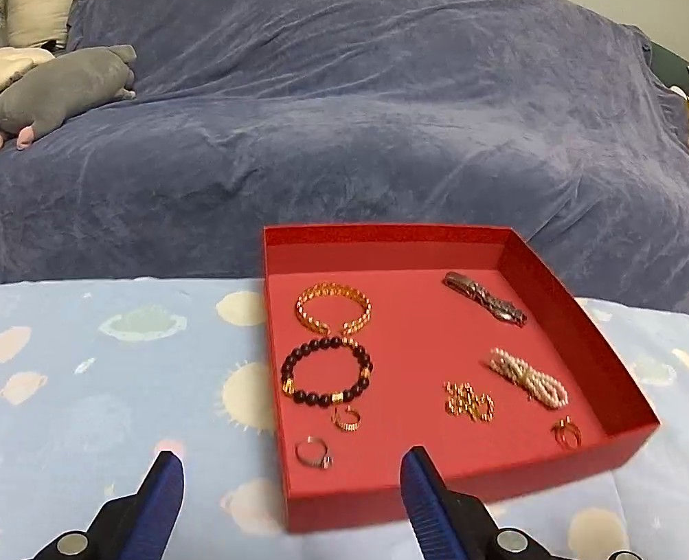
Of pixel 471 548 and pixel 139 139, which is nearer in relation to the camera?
pixel 471 548

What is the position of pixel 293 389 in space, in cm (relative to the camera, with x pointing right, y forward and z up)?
(-3.3, 27.0, -7.1)

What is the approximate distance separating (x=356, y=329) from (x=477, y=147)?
0.628 metres

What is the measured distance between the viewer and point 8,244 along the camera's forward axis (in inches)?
30.09

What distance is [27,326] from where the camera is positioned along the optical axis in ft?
0.992

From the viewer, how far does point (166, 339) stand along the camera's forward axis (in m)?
0.303

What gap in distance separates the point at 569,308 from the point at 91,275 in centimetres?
89.1

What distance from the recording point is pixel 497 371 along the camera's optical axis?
0.993 ft

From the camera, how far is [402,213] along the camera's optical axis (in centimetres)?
80.0

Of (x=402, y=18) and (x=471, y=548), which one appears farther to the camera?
(x=402, y=18)

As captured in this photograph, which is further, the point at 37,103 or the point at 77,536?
the point at 37,103

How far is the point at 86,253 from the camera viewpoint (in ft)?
2.606

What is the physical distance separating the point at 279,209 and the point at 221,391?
0.567 meters

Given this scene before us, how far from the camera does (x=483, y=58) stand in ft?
3.471

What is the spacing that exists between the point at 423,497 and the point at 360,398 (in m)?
0.181

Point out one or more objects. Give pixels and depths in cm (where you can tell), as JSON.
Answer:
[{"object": "small gold ring", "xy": [347, 418]}, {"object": "metal watch band", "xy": [488, 297]}, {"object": "blue-grey throw", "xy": [326, 118], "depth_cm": 83.8}, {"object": "silver ring", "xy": [314, 453]}, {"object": "shallow red box", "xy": [511, 483], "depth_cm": 19.8}, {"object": "dark bead bracelet", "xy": [326, 372]}]

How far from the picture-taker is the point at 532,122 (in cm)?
100.1

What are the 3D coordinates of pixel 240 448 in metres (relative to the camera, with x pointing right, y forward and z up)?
(-0.061, 0.232, -0.099)
